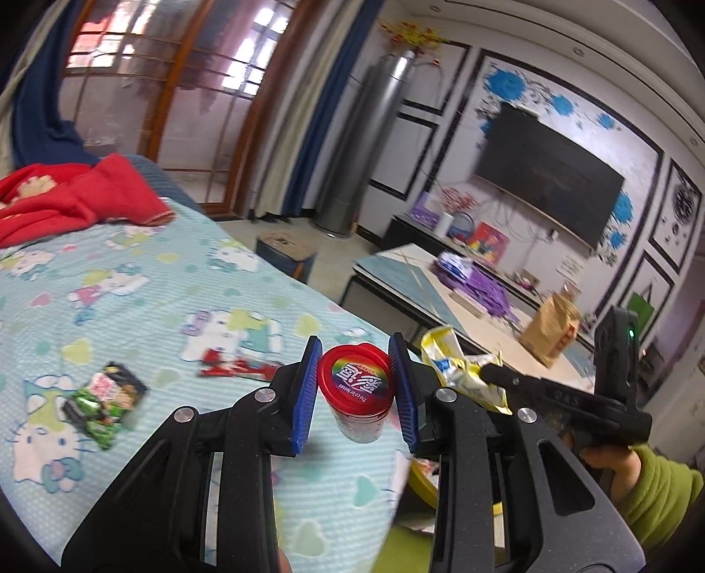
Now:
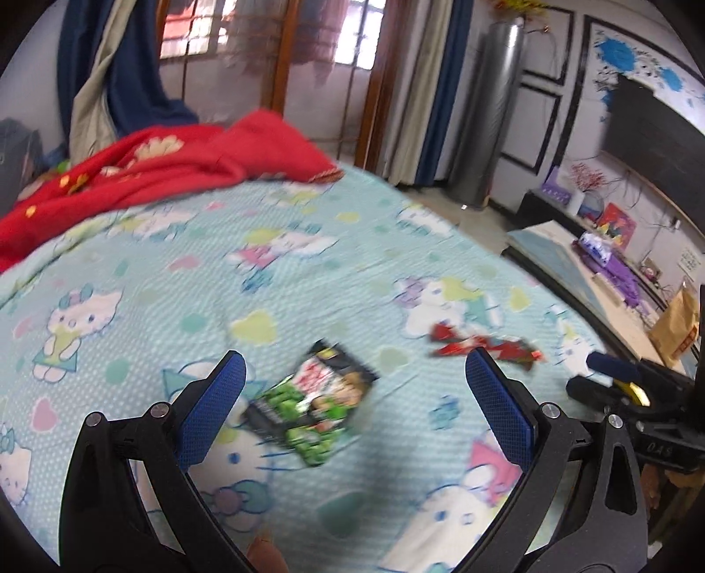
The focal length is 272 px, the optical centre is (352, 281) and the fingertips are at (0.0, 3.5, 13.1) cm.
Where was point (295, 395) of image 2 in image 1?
[91, 397]
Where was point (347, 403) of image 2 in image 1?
[123, 406]
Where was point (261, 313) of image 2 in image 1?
[83, 341]
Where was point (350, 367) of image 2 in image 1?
[128, 380]
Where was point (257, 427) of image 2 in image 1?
[71, 419]
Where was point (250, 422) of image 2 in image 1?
[67, 415]
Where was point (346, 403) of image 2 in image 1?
[122, 405]
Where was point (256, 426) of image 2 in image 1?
[70, 418]
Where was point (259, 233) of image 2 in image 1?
[94, 274]
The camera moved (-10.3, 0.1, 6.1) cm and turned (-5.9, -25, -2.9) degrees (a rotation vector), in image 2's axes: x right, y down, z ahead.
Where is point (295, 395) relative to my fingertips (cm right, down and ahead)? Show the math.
In image 1: (91, 397)
Lens distortion: too large to triangulate
Depth by eye: about 14.3 cm
Right of the camera: about -3.2 cm
Down from the camera: about 6.5 cm
From the fingertips = (right, down, depth) - fingertips = (-3.2, 6.5, 14.3) - (0.0, 3.5, 13.1) = (-3.2, 3.0, 1.2) cm
Would closing now pinch that exact spot? no
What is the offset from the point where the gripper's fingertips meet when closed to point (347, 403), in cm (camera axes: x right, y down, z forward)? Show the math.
In image 1: (123, 406)
Lens distortion: too large to triangulate
Depth by eye: about 14.8 cm
Right of the camera: about -0.3 cm
Down from the camera: about 7.2 cm
From the fingertips = (right, down, depth) - fingertips = (-0.3, 7.2, 14.8) - (0.0, 3.5, 13.1) = (-0.3, 3.7, 1.7) cm
Would closing now pinch that exact spot? no
